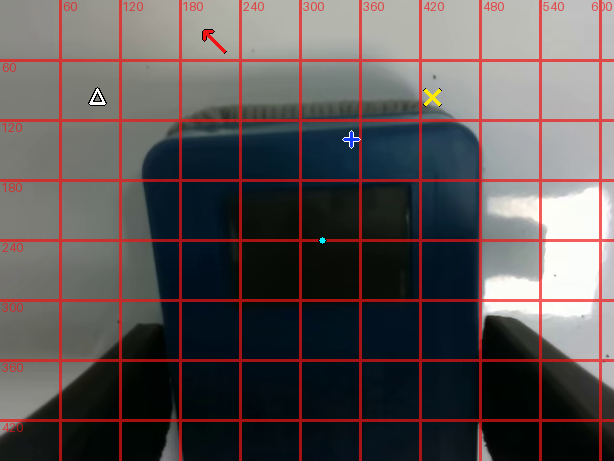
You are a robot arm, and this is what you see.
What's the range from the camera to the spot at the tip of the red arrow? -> Around 11.1 centimetres
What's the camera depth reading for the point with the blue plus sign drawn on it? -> Around 8.7 centimetres
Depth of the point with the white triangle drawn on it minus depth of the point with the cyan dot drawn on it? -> Around 2.2 centimetres
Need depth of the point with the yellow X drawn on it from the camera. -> Around 11.5 centimetres
